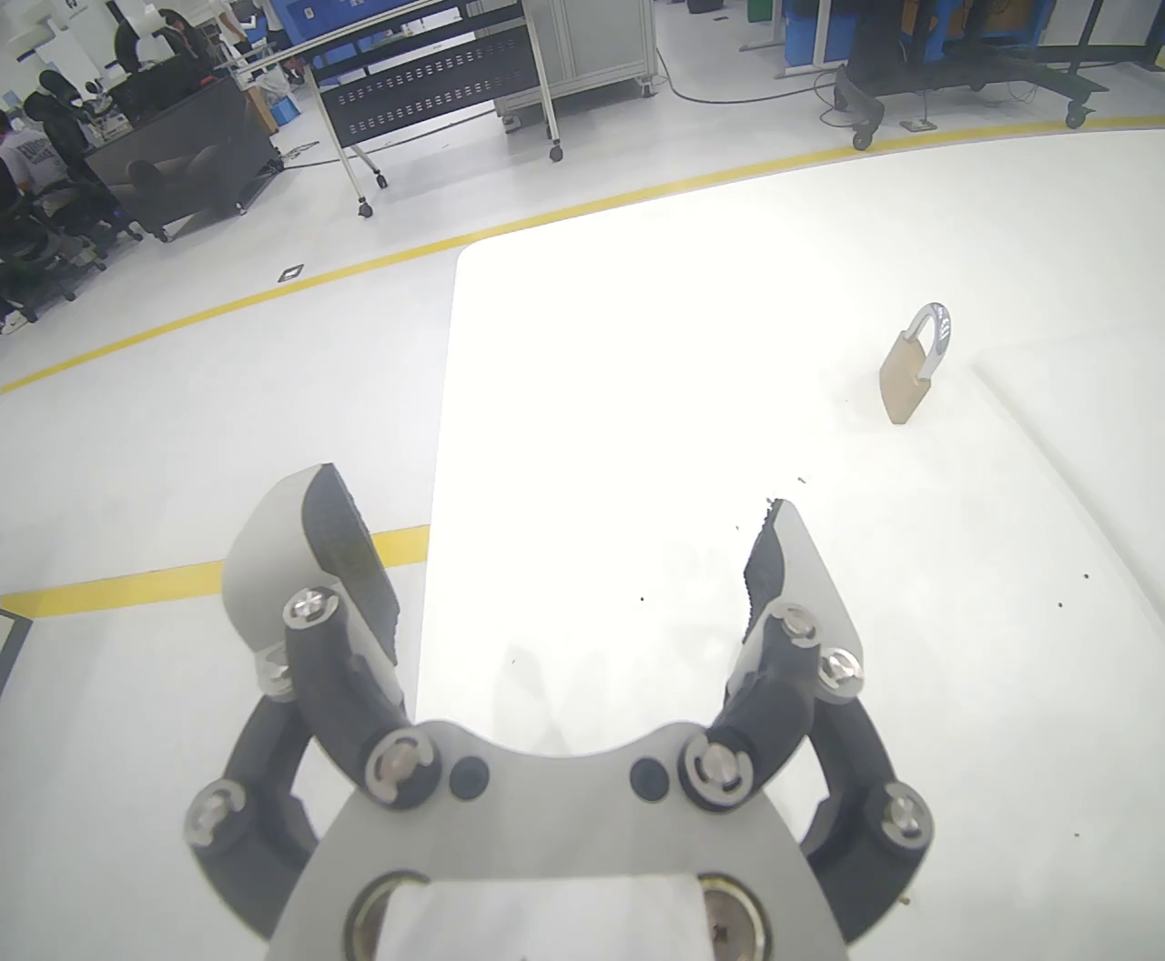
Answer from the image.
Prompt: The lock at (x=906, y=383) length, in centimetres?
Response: 6.5

